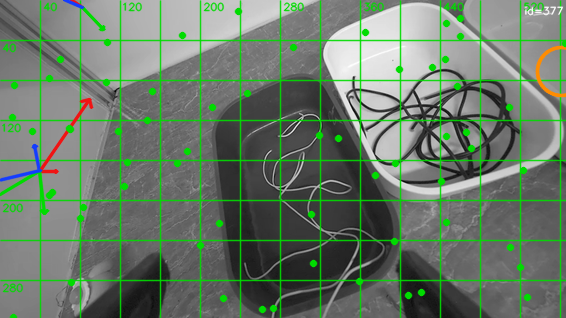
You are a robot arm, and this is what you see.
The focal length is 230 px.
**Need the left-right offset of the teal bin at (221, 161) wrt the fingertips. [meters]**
Left 0.068 m

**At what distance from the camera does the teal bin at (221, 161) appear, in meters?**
Approximately 0.299 m

